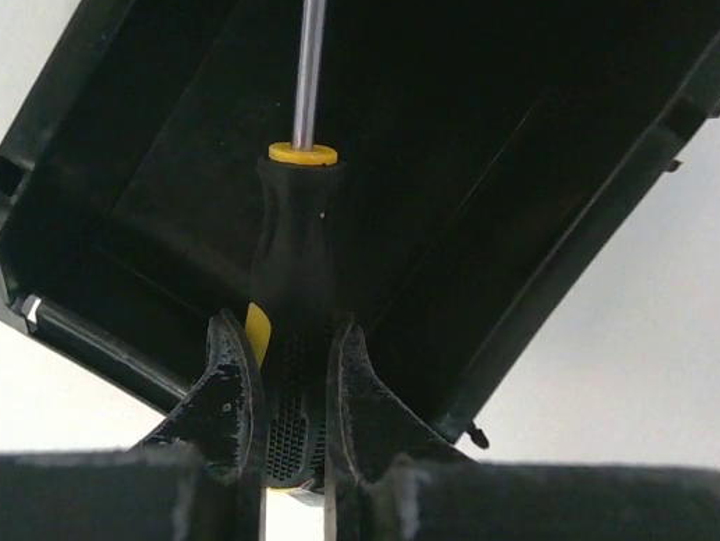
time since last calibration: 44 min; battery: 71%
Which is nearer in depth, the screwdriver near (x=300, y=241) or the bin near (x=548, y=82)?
screwdriver
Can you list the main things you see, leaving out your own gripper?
A screwdriver and a black bin
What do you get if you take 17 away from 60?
43
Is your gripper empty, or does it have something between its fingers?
It isn't empty, as there is something between its fingers.
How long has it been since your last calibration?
44 minutes
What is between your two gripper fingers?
A screwdriver's handle
